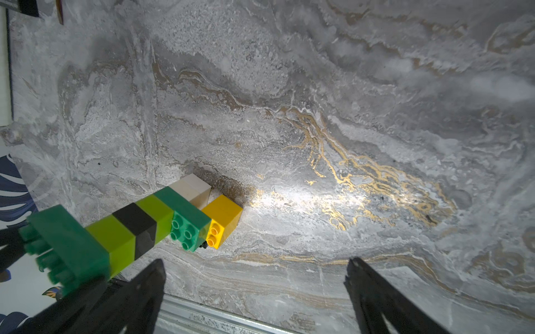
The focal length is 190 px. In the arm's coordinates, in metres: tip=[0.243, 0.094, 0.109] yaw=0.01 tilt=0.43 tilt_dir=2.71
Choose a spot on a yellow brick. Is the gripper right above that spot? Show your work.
Yellow brick: at (221, 210)
Where the gripper would land: (300, 189)
Error right in the picture ≈ -0.078 m
Error up in the picture ≈ -0.027 m
Picture right, in the arm's axes = (cos(yaw), sin(yaw)) = (cos(0.01), sin(0.01)) = (1.000, 0.010)
Picture up, in the arm's axes = (-sin(yaw), cos(yaw)) = (-0.010, 1.000)
Move = error right × picture right + error up × picture up = -0.078 × (1.000, 0.010) + (-0.027) × (-0.010, 1.000) = (-0.078, -0.028) m
Goal = tip + move = (0.243, 0.094) + (-0.078, -0.028) = (0.165, 0.066) m
Length of the move = √((-0.078)² + (-0.028)²) = 0.083 m
Lined up (within 0.02 m)? 0.083 ≥ 0.02, so no
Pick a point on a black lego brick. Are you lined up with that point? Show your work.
Black lego brick: at (132, 217)
Where the gripper would land: (300, 189)
Error right in the picture ≈ -0.128 m
Error up in the picture ≈ -0.014 m
Picture right, in the arm's axes = (cos(yaw), sin(yaw)) = (cos(0.01), sin(0.01)) = (1.000, 0.010)
Picture up, in the arm's axes = (-sin(yaw), cos(yaw)) = (-0.010, 1.000)
Move = error right × picture right + error up × picture up = -0.128 × (1.000, 0.010) + (-0.014) × (-0.010, 1.000) = (-0.128, -0.015) m
Goal = tip + move = (0.243, 0.094) + (-0.128, -0.015) = (0.115, 0.079) m
Length of the move = √((-0.128)² + (-0.015)²) = 0.129 m
Lined up (within 0.02 m)? 0.129 ≥ 0.02, so no
